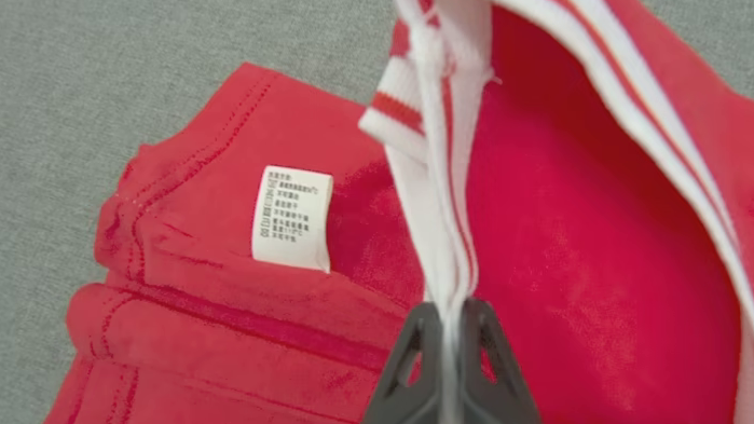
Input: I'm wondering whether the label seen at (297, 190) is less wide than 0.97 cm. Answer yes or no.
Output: no
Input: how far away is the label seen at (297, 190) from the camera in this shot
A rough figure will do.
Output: It's roughly 6 in from the lens.
